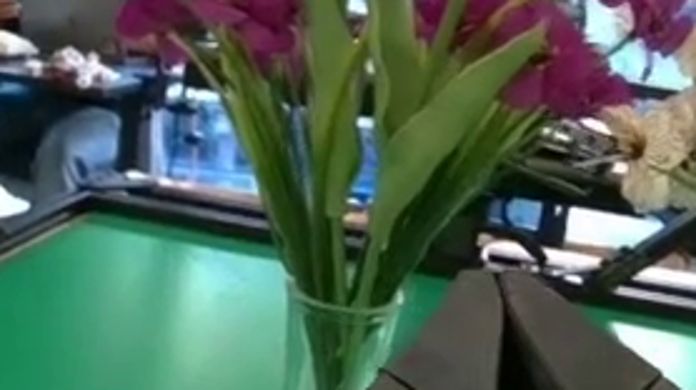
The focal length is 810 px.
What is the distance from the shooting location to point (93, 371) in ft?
1.797

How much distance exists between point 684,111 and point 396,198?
99 millimetres

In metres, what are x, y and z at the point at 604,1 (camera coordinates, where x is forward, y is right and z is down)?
(0.260, 0.085, -0.064)

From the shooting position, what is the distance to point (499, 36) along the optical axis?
0.260m

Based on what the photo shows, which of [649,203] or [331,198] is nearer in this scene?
[649,203]

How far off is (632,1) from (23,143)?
2690 mm

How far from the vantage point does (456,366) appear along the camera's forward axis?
7.5cm

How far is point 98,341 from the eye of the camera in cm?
59.3

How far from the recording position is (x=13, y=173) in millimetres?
2737

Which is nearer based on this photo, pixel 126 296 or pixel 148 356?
pixel 148 356

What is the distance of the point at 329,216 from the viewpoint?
1.012ft

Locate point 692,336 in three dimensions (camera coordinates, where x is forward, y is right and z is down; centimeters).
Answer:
(76.5, 33.6, 13.8)

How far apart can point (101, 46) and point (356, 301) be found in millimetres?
2434

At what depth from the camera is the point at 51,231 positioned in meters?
0.805

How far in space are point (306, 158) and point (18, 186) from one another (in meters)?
2.665

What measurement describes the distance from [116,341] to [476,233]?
14.81 inches

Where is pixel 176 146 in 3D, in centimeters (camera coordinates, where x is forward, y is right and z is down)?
(275.5, -56.0, -16.4)

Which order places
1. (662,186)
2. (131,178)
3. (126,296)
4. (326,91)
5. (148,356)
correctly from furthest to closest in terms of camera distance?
1. (131,178)
2. (126,296)
3. (148,356)
4. (326,91)
5. (662,186)

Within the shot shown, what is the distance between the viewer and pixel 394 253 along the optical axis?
30.0cm

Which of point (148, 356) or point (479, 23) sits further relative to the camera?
point (148, 356)

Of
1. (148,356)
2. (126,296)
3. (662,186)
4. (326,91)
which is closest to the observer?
(662,186)

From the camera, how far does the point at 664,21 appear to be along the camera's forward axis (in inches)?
9.73
